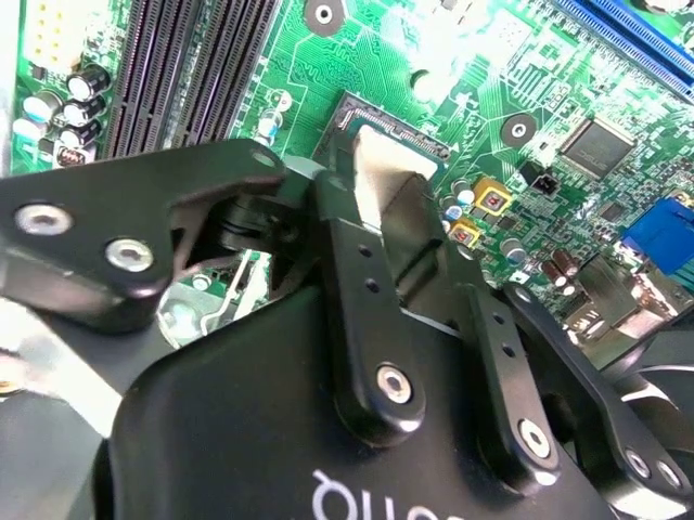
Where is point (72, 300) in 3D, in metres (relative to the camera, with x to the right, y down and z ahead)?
(-0.041, 0.006, 0.064)

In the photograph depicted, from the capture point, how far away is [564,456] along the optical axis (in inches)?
3.26

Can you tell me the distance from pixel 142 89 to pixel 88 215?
0.269 feet

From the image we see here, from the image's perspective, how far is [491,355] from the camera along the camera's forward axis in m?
0.087

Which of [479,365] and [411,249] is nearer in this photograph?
[479,365]

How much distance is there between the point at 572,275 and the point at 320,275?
0.464 feet

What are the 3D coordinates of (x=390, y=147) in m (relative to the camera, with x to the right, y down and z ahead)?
(0.016, -0.038, 0.146)

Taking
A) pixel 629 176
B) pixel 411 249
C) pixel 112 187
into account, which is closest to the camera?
pixel 112 187

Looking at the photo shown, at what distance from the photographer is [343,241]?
93 mm

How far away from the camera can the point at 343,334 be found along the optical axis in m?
0.074

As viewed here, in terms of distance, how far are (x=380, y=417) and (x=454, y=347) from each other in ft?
0.118

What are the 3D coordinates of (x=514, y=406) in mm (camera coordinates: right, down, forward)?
(31, 27, 78)

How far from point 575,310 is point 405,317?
0.147m

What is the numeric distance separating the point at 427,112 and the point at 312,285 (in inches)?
3.37

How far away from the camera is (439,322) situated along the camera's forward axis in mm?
106

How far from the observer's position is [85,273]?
0.206ft

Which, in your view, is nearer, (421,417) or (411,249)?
(421,417)

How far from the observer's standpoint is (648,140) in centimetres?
15.1

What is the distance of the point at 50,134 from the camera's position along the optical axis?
150mm

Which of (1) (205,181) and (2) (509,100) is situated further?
(2) (509,100)

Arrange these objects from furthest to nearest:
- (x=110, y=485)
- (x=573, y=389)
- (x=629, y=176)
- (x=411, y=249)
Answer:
(x=629, y=176), (x=411, y=249), (x=573, y=389), (x=110, y=485)

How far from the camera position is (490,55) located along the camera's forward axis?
134mm

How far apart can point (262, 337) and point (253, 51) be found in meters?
0.095
